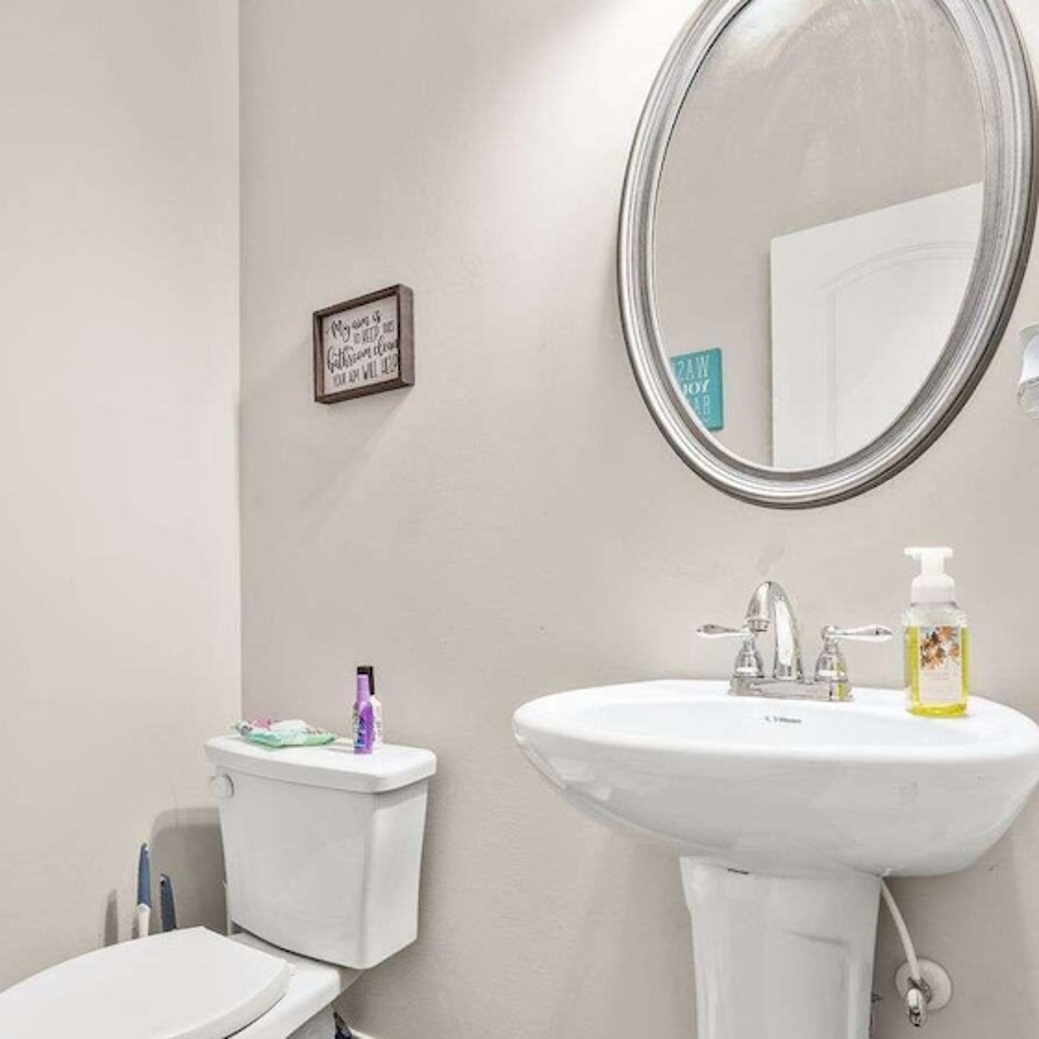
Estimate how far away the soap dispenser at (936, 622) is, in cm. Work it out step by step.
Edge pixels: (936, 547), (936, 718)
Actual span ≈ 18.0 cm
Span in the image = 718 - 547 = 171 px
Focal length ≈ 890 px
Depth = focal length * actual span / span in the image = 890 * 18.0 / 171 = 93.7 cm
